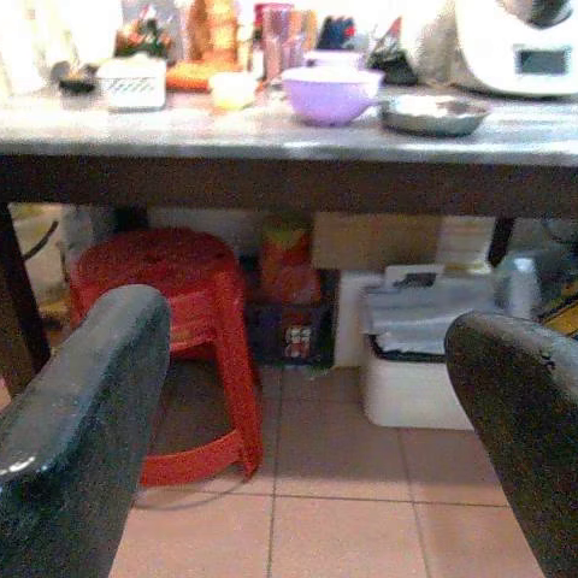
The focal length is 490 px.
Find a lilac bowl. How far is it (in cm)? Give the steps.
Location: (331, 107)
Opposite edges: (288, 96), (375, 96)
Size in pixels = 375 - 288 = 87 px
Physical size: about 11.6 cm
Distance from the camera = focal length * physical size / size in pixels = 490 * 11.6 / 87 = 65.3 cm
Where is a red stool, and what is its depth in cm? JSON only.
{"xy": [187, 264], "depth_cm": 85.9}
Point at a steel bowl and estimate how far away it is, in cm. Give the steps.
Location: (422, 117)
Opposite edges: (382, 115), (485, 115)
Size in pixels = 485 - 382 = 103 px
Physical size: about 12.6 cm
Distance from the camera = focal length * physical size / size in pixels = 490 * 12.6 / 103 = 59.9 cm
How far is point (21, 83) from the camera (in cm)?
113.9
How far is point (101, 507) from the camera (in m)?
0.068
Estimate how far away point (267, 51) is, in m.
0.841
